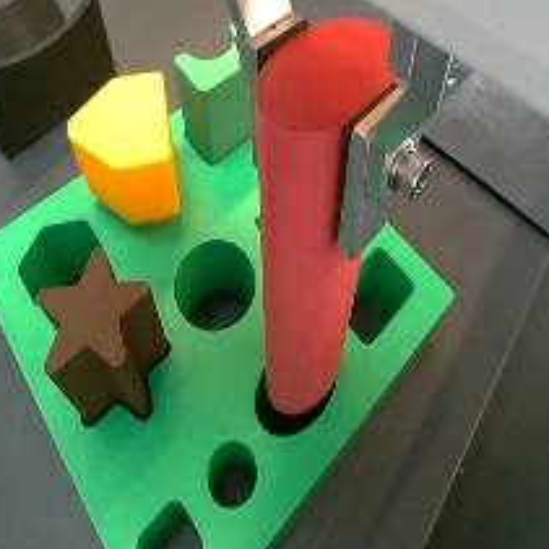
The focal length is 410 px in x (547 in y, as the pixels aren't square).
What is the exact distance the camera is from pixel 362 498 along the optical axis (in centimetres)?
26.3

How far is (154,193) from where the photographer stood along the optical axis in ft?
0.85

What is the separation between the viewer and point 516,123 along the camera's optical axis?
362mm

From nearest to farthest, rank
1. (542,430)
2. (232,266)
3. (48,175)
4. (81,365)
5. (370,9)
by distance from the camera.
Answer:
(81,365) < (542,430) < (232,266) < (48,175) < (370,9)

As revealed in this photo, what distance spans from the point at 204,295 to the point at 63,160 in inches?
6.93

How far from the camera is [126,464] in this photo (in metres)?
0.22

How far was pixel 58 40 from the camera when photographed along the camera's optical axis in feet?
1.17

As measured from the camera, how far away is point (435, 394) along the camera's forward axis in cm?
29.3

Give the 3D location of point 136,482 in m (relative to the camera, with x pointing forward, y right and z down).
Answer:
(0.216, -0.072, 0.082)

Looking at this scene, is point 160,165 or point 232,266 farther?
point 232,266

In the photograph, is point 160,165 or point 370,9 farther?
point 370,9

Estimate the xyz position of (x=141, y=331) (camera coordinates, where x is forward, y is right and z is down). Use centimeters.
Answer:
(21.7, -7.0, 2.3)

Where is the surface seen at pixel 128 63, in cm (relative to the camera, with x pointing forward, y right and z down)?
(43.4, -15.4, -16.8)

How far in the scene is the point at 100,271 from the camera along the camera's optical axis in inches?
8.23

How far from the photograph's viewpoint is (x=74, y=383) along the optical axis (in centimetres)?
20.0

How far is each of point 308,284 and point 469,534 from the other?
159 millimetres

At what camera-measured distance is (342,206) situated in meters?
0.13

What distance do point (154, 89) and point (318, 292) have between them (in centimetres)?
17.1

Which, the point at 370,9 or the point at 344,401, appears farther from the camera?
the point at 370,9

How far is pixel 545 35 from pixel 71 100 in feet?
1.37

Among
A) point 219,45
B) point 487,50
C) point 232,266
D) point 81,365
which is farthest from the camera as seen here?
point 219,45

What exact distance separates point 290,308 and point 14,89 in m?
0.32

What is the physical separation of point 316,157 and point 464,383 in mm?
232
